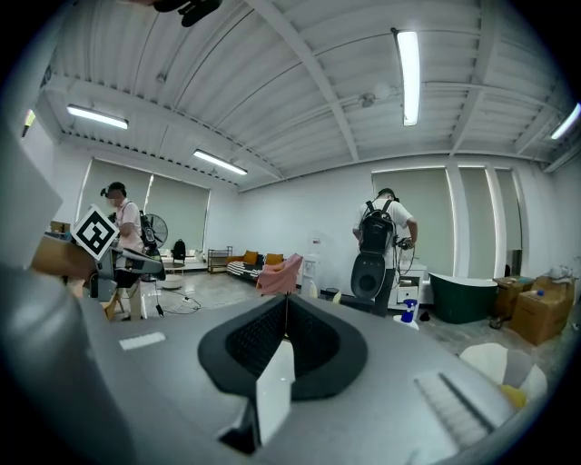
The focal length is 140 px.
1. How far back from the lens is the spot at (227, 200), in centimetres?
422.7
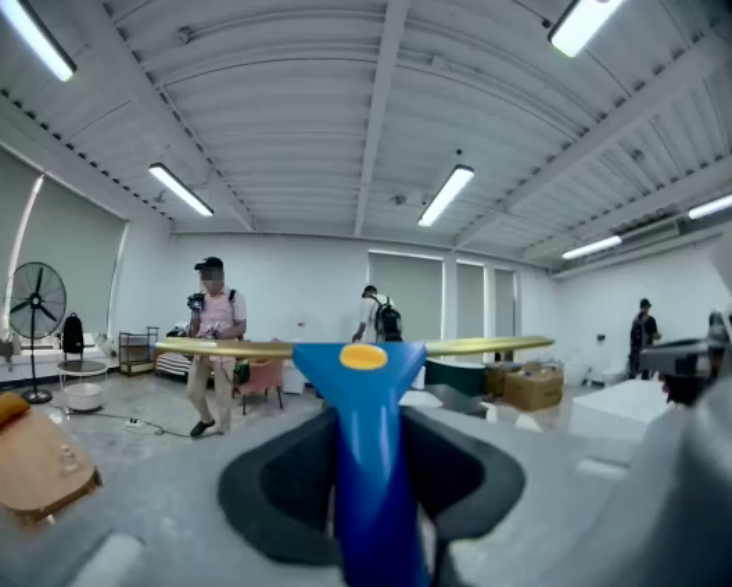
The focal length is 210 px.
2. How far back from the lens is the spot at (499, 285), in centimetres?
416.8
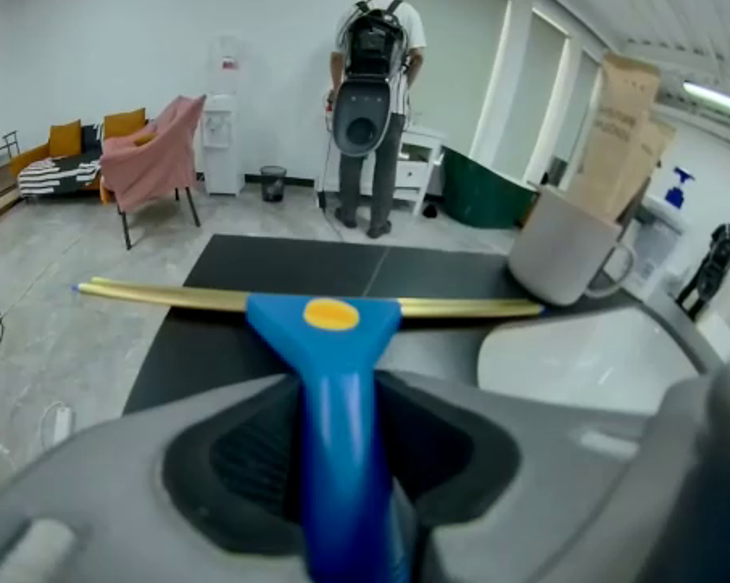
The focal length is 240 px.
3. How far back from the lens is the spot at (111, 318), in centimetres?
75.9
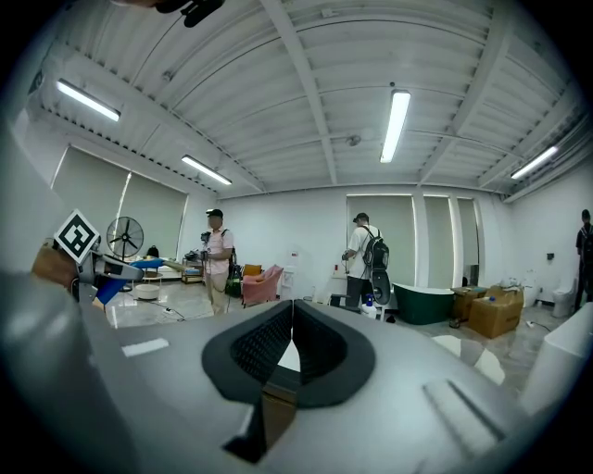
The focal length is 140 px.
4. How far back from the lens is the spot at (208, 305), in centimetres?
219.0
